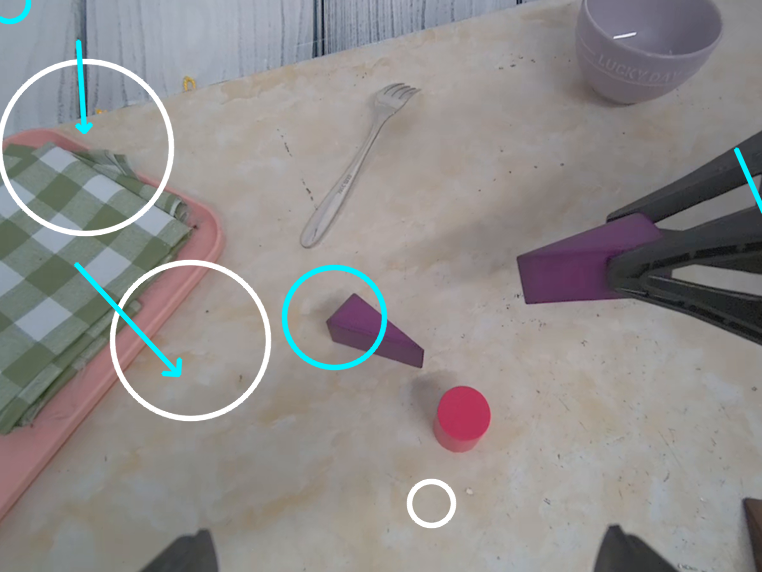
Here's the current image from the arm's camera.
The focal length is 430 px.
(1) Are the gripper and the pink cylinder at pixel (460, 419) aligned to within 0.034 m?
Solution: Nope
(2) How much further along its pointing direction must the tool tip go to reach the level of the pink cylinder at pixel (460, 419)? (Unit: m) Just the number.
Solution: 0.122
